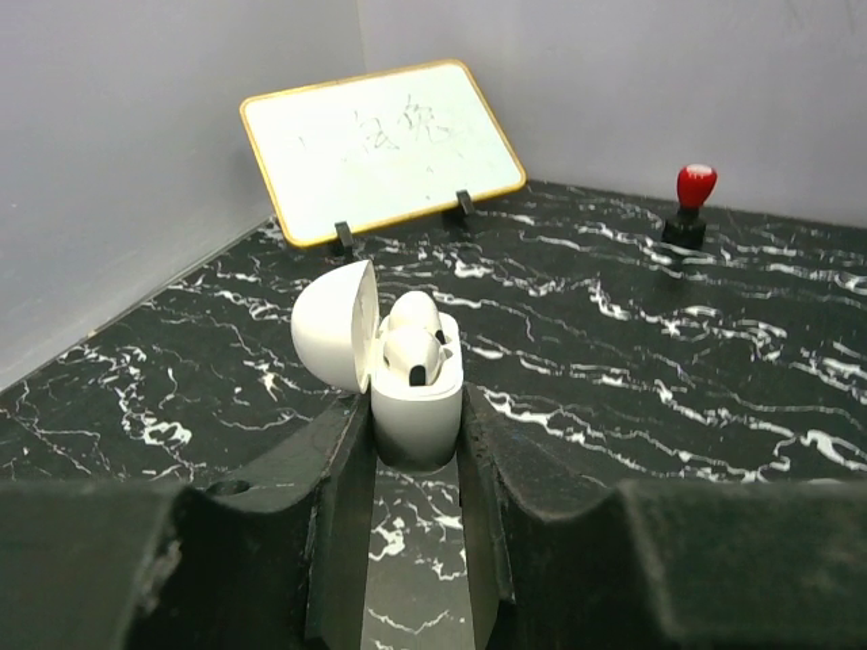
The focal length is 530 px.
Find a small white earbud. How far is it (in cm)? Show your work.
Location: (411, 348)
Endpoints: (384, 356), (442, 356)
Size in pixels = 442 - 384 = 58 px
Actual size ≈ 1.3 cm
Depth = focal length × actual size / size in pixels = 530 × 1.3 / 58 = 11.9 cm
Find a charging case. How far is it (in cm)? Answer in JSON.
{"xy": [339, 331], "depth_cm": 11.0}
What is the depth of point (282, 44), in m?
0.68
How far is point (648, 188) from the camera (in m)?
0.69
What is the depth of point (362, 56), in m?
0.81
